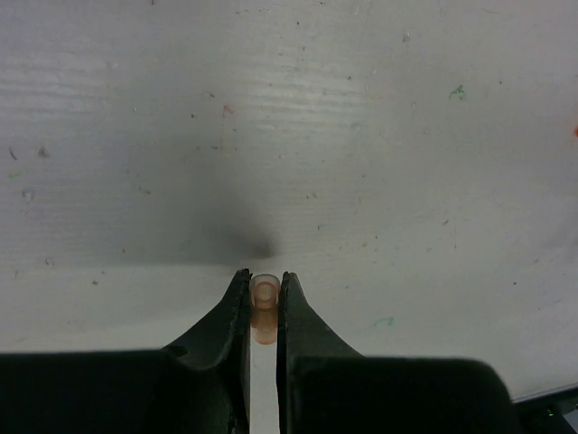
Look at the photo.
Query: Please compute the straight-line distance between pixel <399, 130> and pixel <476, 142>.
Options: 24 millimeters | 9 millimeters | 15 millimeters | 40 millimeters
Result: 40 millimeters
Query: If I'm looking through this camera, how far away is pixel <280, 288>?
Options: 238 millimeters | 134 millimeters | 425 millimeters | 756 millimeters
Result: 134 millimeters
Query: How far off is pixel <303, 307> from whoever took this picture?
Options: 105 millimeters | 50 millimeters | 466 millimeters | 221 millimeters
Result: 105 millimeters
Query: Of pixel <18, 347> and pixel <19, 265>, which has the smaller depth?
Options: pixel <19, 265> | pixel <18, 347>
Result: pixel <19, 265>
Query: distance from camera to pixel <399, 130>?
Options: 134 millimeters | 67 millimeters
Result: 134 millimeters
